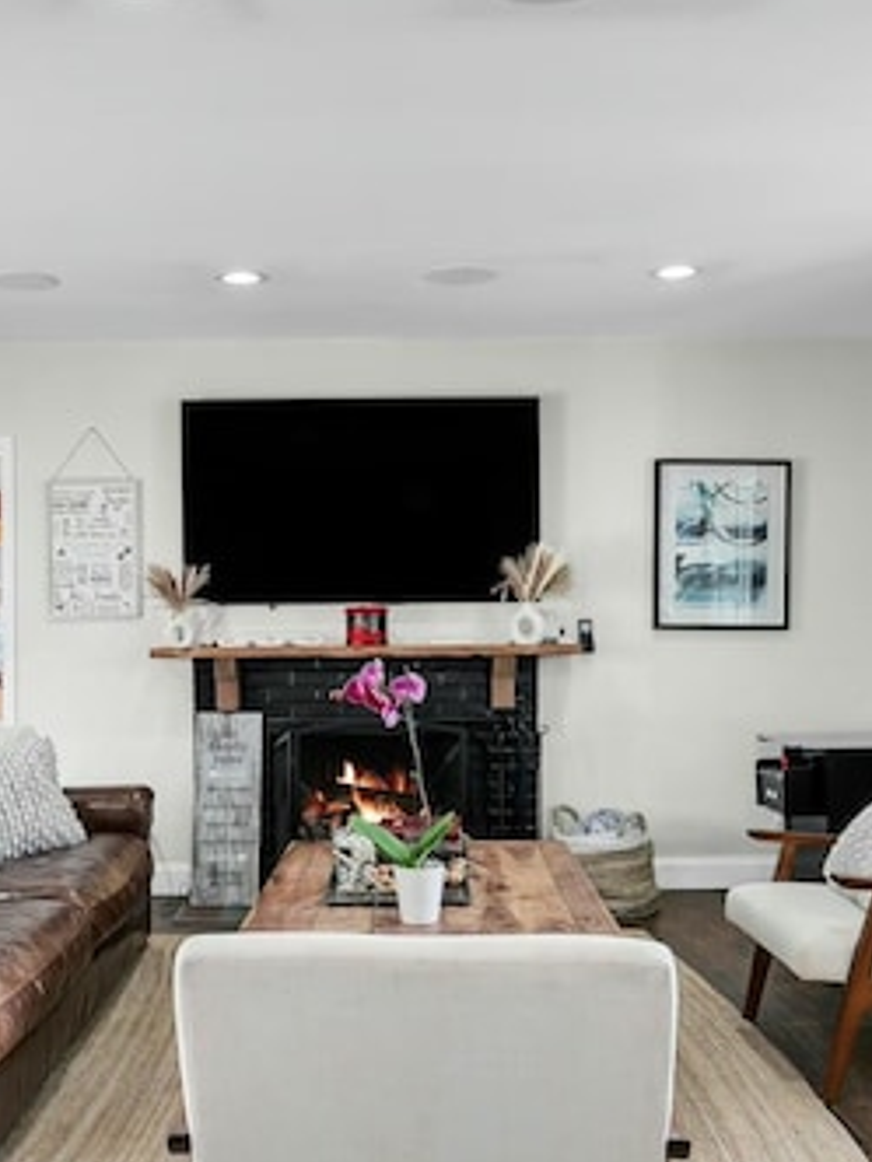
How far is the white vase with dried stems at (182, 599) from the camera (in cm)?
572.7
